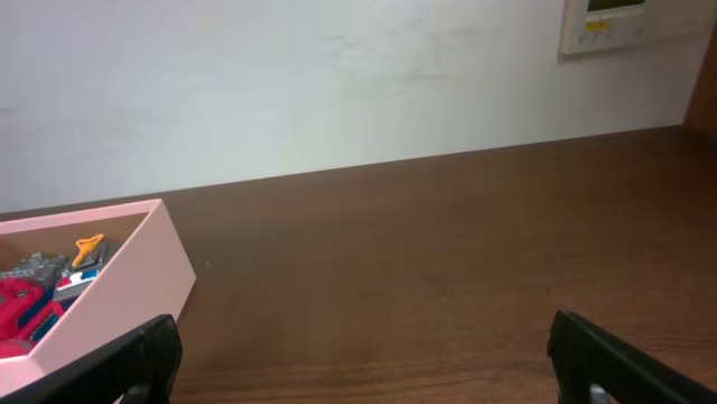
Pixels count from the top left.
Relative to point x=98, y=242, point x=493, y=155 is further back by 247 millimeters.
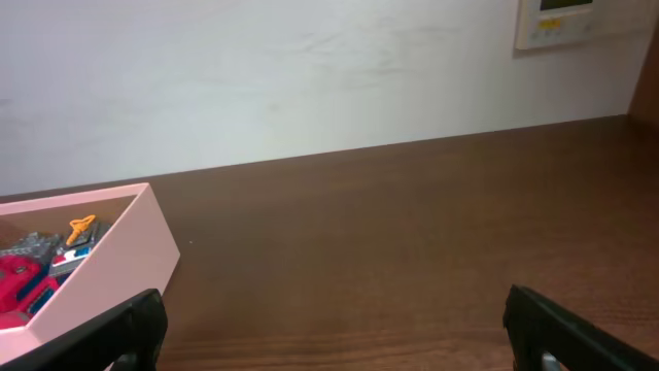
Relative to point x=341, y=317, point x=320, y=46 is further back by 243 millimeters.
